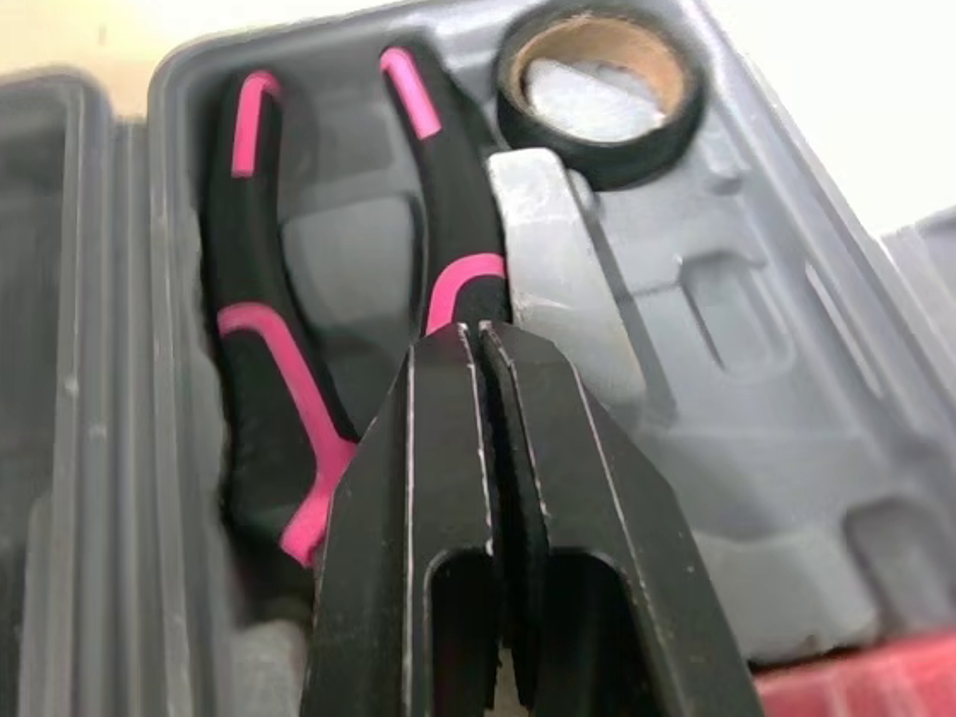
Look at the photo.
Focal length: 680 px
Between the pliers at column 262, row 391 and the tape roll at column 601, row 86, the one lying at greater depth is the tape roll.
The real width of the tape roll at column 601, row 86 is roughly 4.1 centimeters.
